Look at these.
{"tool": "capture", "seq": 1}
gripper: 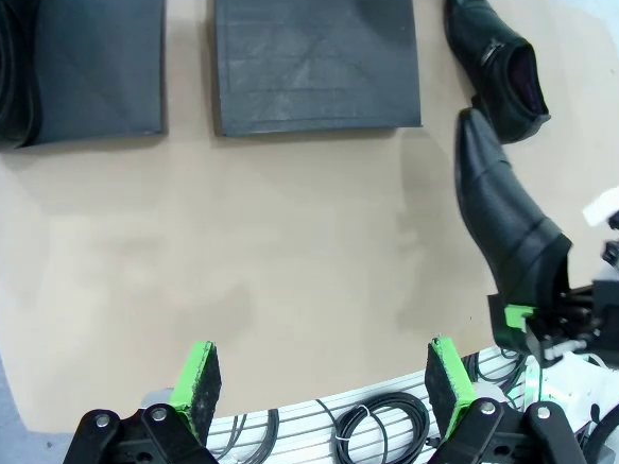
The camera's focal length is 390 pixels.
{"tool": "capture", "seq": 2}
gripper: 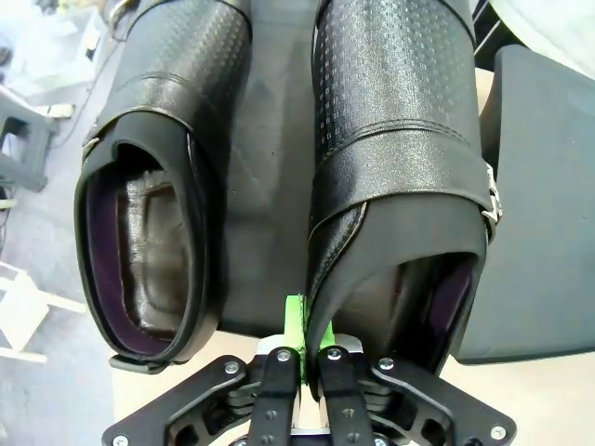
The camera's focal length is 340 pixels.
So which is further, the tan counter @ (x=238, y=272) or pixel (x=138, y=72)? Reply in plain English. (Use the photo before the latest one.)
The tan counter @ (x=238, y=272) is the farther one.

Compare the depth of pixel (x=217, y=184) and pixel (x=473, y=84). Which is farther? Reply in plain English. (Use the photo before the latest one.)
Pixel (x=473, y=84).

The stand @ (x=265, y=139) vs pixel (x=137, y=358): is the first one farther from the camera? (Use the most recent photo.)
yes

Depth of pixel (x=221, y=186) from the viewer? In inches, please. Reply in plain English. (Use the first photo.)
I'd say 16 inches.

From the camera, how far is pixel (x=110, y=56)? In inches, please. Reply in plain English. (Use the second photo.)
Pixel (x=110, y=56) sits about 48 inches away.

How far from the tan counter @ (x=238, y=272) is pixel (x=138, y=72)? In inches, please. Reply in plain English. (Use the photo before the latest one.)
They're about 9 inches apart.

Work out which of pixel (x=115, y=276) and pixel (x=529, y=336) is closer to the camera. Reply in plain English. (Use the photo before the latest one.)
Pixel (x=529, y=336) is closest.

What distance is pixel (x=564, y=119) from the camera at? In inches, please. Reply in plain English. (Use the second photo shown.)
Close to 8 inches.

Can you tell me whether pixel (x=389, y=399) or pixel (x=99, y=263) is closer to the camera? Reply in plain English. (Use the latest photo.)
I'd say pixel (x=389, y=399).

